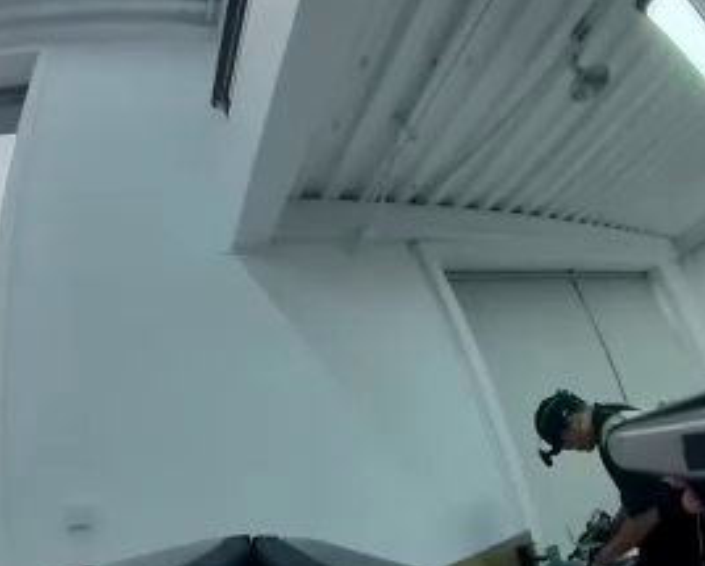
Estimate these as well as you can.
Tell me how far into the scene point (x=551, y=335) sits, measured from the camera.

It's 317 centimetres away.

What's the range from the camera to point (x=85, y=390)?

Maybe 131 centimetres.

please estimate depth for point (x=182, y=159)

224 centimetres, roughly.

